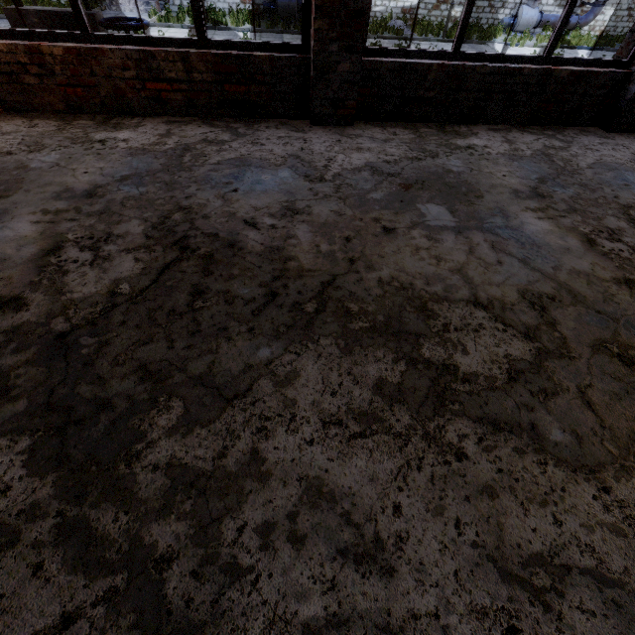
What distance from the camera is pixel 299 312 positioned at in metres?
2.14

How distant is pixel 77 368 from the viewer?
5.83 feet

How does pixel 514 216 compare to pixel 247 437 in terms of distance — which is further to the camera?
pixel 514 216

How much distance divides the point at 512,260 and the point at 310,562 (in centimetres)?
258

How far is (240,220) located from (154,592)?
2.47 meters

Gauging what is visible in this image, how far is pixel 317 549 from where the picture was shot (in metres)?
1.31

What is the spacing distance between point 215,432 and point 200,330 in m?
0.67

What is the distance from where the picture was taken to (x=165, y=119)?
4188 mm

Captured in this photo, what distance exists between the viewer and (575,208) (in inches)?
128

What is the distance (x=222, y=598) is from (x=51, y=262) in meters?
2.43

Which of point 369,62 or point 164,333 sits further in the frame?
point 369,62

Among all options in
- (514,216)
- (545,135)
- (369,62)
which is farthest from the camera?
(545,135)

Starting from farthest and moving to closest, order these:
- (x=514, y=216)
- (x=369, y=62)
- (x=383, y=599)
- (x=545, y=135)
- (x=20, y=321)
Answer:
(x=545, y=135) → (x=369, y=62) → (x=514, y=216) → (x=20, y=321) → (x=383, y=599)

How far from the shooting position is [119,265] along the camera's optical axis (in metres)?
2.34

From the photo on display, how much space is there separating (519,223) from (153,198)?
3.44 m

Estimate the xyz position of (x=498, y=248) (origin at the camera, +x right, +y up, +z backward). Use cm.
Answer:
(156, 59, -273)

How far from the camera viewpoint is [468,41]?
51.5 feet

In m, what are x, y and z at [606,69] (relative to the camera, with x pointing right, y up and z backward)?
(3.99, 3.42, -4.38)

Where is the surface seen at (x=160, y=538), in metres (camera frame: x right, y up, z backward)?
(-0.65, -0.91, -1.30)

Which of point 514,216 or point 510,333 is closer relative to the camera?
point 510,333

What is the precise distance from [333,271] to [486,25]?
25850 mm

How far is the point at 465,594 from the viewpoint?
124cm

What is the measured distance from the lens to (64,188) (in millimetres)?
2977
